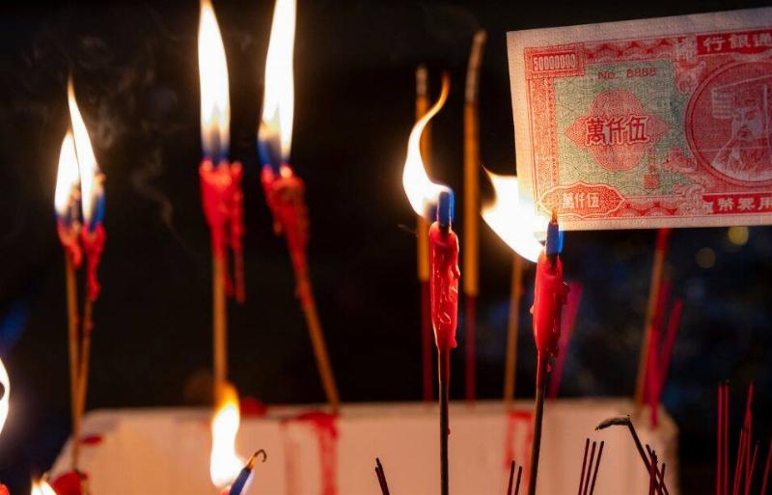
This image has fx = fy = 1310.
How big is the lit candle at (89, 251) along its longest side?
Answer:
Around 21.3 cm.
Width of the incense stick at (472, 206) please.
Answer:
Around 0.8 cm.
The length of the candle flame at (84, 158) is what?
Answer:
Around 8.0 cm.
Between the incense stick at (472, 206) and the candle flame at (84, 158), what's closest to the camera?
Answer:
The candle flame.
